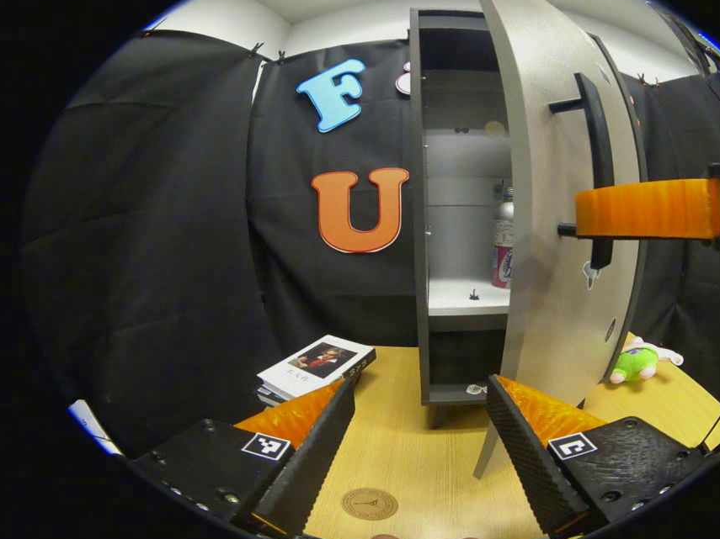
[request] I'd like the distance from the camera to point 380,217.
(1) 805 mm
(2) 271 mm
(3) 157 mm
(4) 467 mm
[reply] 1
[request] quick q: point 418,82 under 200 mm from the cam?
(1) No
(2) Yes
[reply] 1
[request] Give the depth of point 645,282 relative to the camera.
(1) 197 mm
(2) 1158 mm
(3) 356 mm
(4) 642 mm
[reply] 4
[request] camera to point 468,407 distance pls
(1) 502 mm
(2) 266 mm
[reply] 1
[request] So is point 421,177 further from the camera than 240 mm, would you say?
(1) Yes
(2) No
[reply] 1
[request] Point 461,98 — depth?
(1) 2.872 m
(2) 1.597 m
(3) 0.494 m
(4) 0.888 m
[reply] 3
